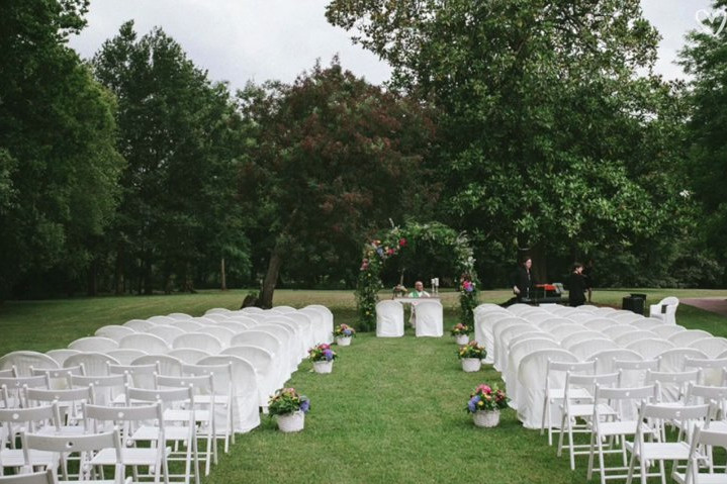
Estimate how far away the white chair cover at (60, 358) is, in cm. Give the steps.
Edge pixels: (45, 353), (79, 353)
Real size: about 39.1 cm
Size in the image = 79 - 45 = 34 px
Focal length: about 750 px
Distance from the camera = focal length * real size / size in the image = 750 * 39.1 / 34 = 862.5 cm
